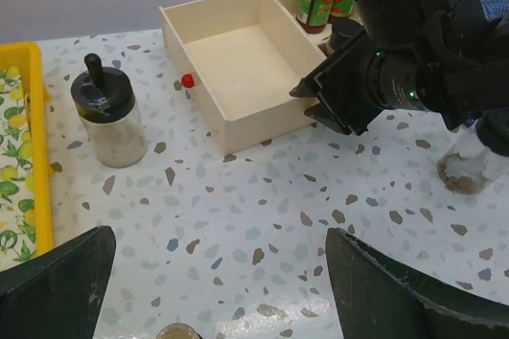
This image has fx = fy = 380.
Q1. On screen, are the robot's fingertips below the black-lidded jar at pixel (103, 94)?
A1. yes

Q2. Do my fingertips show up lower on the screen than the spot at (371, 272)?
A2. no

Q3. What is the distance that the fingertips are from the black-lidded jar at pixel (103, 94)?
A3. 289 mm

